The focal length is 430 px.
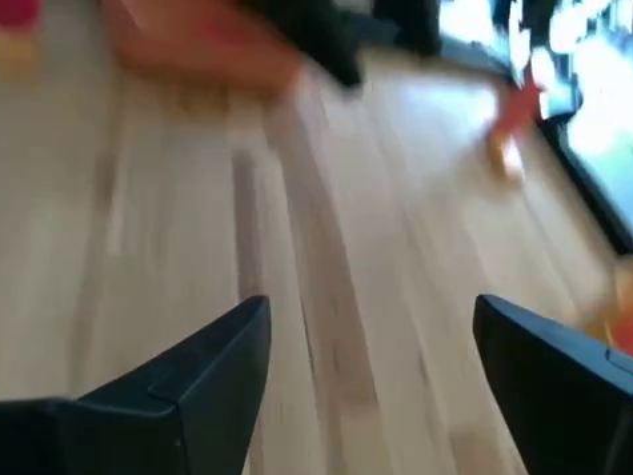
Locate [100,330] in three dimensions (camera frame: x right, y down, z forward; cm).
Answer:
(-13.0, 5.6, 26.7)

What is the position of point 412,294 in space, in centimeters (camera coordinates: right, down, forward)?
(7.9, 4.6, 35.0)

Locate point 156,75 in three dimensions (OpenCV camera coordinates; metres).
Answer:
(-0.151, -0.154, 0.418)

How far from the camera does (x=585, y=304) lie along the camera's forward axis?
0.399 meters

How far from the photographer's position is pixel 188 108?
403 millimetres

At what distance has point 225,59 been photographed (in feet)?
1.327

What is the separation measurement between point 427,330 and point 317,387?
0.334 ft

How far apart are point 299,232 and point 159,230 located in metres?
0.105

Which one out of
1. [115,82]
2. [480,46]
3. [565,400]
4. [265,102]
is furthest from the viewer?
[480,46]

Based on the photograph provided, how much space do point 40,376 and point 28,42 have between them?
10.96 inches

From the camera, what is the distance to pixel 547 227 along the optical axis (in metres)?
0.453

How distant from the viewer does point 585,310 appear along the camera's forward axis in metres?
0.395

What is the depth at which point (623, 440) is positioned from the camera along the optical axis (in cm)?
5.7

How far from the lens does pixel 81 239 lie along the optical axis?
0.978 ft

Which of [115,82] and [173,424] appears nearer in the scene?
[173,424]

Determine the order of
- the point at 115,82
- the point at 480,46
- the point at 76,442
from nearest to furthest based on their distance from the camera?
the point at 76,442 < the point at 115,82 < the point at 480,46

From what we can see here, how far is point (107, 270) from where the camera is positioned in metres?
0.290

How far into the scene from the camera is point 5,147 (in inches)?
12.77

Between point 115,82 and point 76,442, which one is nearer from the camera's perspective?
point 76,442

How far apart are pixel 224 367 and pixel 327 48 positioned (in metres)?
0.128

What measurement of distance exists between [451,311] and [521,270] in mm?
105

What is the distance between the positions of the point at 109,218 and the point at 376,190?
227mm

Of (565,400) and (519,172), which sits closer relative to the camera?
(565,400)
